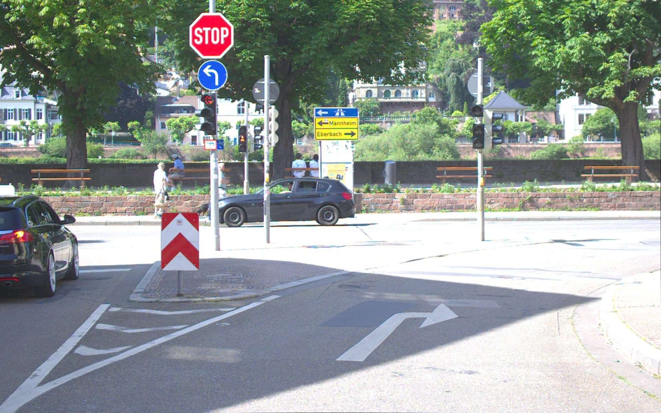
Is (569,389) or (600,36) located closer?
(569,389)

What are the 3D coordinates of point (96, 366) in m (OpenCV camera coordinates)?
(-1.99, 1.40, 10.10)

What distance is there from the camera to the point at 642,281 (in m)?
17.2

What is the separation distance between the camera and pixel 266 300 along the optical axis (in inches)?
595

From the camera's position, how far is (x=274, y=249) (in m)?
23.6

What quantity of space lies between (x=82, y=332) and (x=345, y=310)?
3.41 meters

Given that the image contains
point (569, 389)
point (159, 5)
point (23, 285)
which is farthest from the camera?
point (159, 5)

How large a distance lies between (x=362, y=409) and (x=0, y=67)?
3882 cm

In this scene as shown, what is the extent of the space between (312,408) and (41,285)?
8.67 metres

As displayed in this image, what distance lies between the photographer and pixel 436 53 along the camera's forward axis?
4268cm

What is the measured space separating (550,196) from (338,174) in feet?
23.8

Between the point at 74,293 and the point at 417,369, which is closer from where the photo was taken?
the point at 417,369

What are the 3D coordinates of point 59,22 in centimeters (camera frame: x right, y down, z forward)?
(-940, -624, 4119)

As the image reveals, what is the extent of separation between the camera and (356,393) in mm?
8962

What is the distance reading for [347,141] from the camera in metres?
39.8

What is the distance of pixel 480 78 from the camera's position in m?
26.7

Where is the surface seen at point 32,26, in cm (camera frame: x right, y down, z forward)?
(-1084, -642, 4323)

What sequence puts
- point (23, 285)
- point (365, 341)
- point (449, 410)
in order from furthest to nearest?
point (23, 285) > point (365, 341) > point (449, 410)

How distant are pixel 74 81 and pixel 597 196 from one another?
64.9ft

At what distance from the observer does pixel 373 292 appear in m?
16.5

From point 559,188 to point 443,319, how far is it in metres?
28.4

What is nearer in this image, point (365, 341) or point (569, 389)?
point (569, 389)

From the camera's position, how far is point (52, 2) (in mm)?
38502
